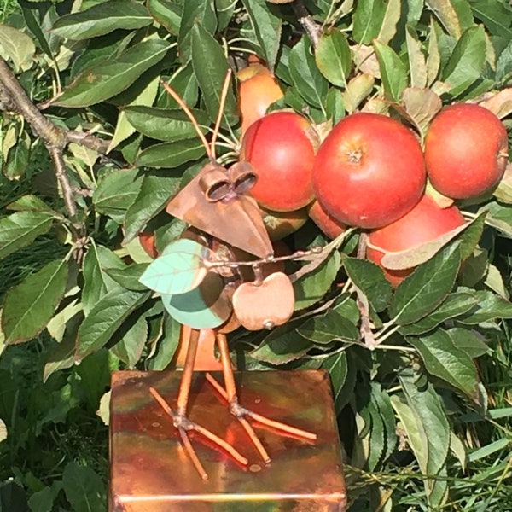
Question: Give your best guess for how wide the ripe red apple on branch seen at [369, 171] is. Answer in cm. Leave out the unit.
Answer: 7.5

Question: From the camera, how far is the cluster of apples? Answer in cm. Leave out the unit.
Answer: 101.8

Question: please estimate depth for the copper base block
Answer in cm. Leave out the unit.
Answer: 95.7

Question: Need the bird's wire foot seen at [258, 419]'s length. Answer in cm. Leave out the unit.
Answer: 8.2

